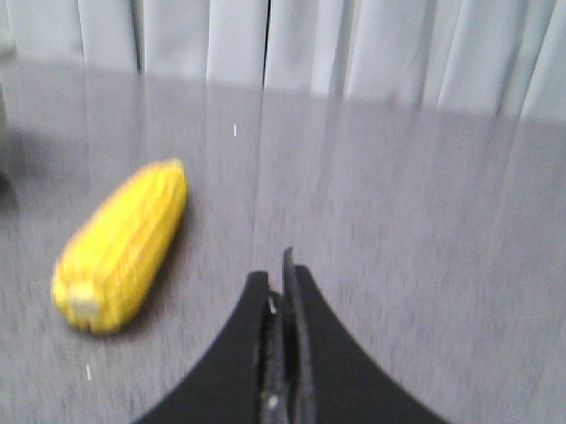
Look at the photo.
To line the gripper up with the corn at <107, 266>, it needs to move 9.3 cm left.
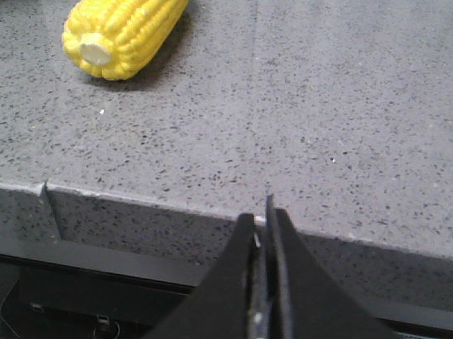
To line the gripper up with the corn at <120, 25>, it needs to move 8.0 cm left.
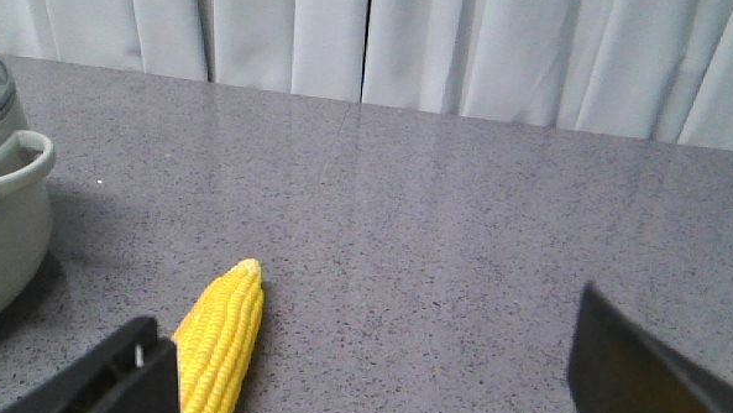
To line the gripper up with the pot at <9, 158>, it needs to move 21.1 cm left.
